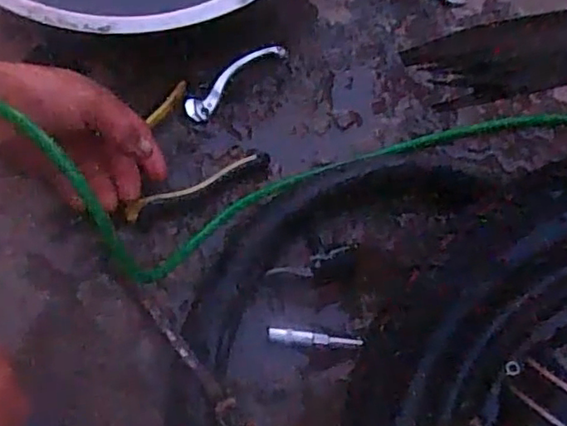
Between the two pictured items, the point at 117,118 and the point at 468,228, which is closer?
the point at 117,118

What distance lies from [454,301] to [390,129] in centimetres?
17.3

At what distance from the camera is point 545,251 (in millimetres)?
509

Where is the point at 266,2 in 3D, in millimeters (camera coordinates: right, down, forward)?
(-17, -215, 615)

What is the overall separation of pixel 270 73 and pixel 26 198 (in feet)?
0.82

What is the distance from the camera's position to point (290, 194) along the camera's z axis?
0.54m

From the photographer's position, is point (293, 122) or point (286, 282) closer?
point (286, 282)

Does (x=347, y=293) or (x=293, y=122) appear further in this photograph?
(x=293, y=122)

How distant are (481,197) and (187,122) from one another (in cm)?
27.1

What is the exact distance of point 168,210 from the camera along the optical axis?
1.726 feet

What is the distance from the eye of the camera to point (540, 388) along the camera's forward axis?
1.049 feet

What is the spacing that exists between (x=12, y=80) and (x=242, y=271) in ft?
0.77

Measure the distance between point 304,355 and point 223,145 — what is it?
20.3cm

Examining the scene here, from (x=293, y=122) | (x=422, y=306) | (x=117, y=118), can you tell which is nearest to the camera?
(x=117, y=118)

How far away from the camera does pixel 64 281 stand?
0.51 m

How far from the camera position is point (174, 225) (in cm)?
52.6

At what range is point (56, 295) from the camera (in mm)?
511

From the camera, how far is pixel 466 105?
597 mm

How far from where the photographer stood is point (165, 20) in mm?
484

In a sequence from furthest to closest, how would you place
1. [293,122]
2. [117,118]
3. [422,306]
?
1. [293,122]
2. [422,306]
3. [117,118]

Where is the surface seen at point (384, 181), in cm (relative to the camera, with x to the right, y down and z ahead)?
(8.8, -2.8, 53.8)

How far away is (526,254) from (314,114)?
225mm

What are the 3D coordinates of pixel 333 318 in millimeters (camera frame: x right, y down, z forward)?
(41, 87, 516)
